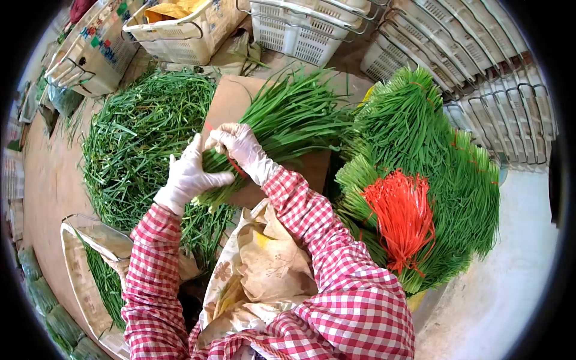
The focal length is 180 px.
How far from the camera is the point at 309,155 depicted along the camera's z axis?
57.2 centimetres

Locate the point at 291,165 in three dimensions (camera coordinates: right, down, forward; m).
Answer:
(0.024, -0.044, 0.483)

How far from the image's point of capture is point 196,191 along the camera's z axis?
296mm

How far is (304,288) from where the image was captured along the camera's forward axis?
30.9 centimetres

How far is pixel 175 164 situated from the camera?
1.029 ft

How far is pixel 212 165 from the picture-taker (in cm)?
35.5

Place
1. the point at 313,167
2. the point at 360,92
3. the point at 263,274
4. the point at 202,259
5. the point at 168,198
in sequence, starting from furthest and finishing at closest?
the point at 360,92 → the point at 202,259 → the point at 313,167 → the point at 263,274 → the point at 168,198

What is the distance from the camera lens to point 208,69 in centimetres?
73.7

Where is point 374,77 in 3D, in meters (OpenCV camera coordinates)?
(0.507, -0.580, 0.803)

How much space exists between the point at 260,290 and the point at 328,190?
1.508 ft

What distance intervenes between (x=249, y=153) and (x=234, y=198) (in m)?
0.18

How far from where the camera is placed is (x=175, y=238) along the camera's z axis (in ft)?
0.83

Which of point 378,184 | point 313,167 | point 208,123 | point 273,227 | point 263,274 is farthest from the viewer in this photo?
point 313,167

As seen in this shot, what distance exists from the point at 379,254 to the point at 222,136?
60.1 cm

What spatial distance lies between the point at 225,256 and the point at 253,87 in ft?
1.59

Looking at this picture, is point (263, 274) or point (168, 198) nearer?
point (168, 198)

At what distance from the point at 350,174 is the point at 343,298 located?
423 millimetres

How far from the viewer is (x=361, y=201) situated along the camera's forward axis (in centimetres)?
52.3

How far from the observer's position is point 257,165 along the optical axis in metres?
0.31

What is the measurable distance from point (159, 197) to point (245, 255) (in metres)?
0.19

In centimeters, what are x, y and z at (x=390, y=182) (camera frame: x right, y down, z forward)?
(33.6, 0.2, 50.3)

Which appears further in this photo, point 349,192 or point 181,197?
point 349,192

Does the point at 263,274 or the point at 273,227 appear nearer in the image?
the point at 263,274
